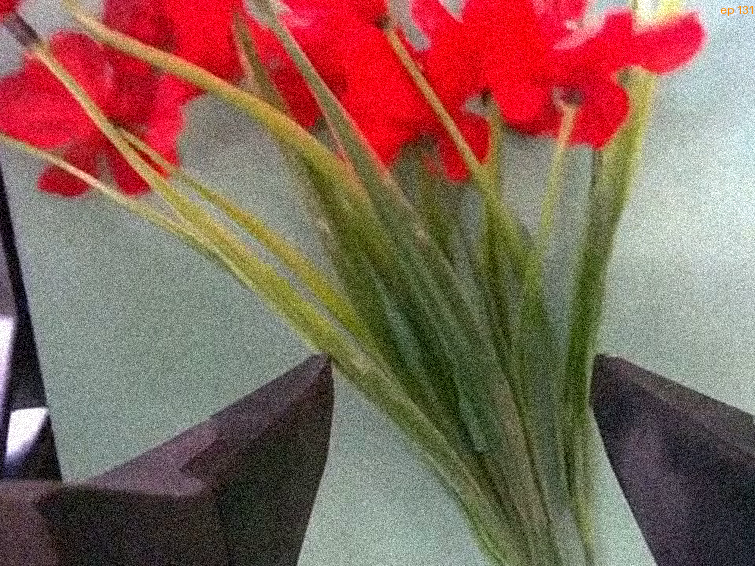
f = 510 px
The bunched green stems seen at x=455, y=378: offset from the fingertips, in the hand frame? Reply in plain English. Looks like 0.001 m left, 0.008 m down and 0.014 m forward.
